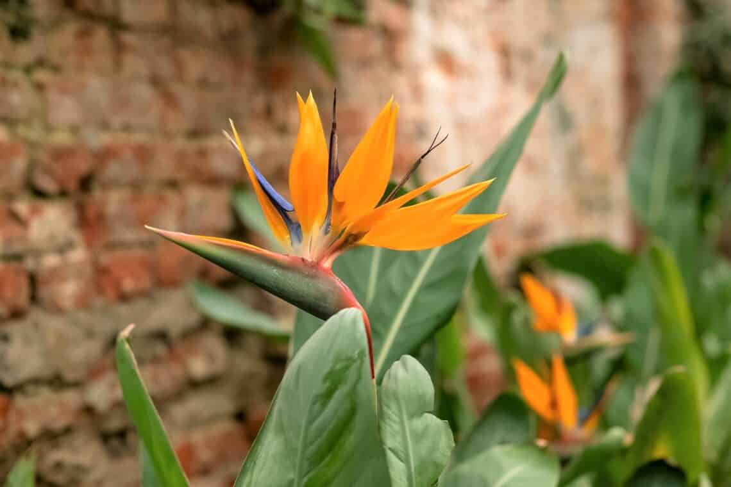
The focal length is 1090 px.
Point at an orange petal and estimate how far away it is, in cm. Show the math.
Position in the image: (308, 168)
Edges: (310, 93), (310, 233)
Size in pixels = 233 - 93 = 140 px
True size ~ 9.3 cm
Depth = focal length * true size / size in pixels = 1090 * 9.3 / 140 = 72.4 cm
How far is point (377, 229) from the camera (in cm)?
72.8
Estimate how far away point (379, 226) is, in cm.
72.7
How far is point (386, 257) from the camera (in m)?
0.968
